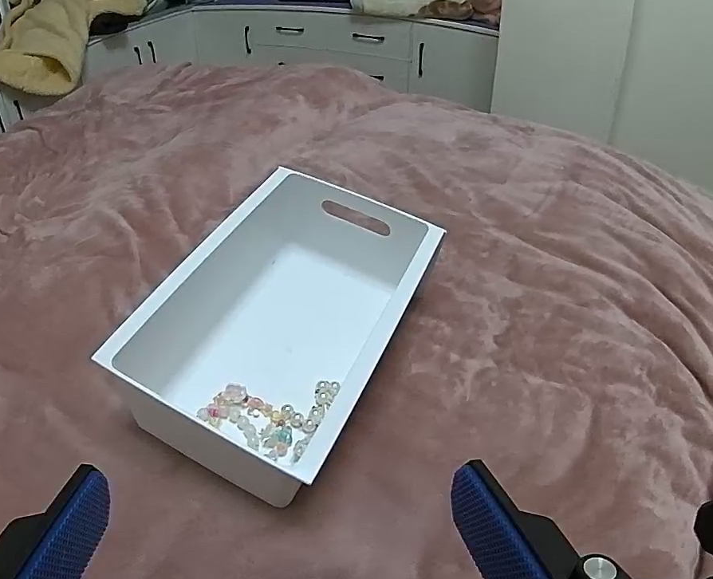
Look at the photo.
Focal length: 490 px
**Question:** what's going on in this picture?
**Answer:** a white plastic bin with some beaded jewelry in one end sits on a fuzzy pink blanket, with blue gripper fingers at the bottom edge and white cabinets behind.

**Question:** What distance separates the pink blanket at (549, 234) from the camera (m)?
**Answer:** 0.646

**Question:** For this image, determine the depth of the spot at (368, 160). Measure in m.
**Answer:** 0.742

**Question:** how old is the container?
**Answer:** can't tell from a photo

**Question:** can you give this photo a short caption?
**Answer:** pearly and pastel beads in a white bin on a soft pink blanket.

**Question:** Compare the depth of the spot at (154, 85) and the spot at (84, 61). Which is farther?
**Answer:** spot at (84, 61)

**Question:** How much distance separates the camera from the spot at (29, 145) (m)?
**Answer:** 0.866

